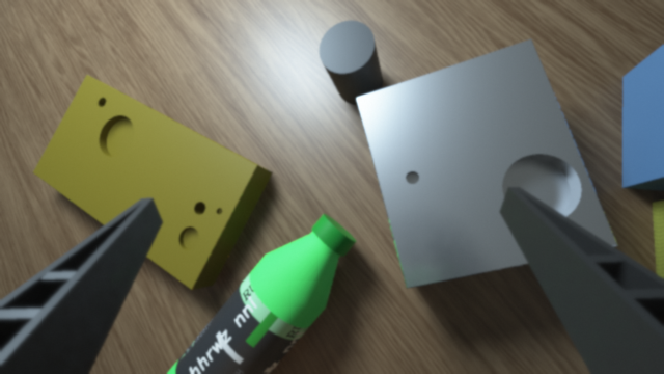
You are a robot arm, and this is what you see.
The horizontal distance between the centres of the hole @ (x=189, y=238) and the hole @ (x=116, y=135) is 125 mm.
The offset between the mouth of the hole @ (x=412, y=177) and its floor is 6 mm.
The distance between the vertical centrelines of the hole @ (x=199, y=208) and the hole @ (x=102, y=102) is 153 mm.
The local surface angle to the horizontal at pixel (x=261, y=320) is 12 degrees.
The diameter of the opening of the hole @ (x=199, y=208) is 11 mm.
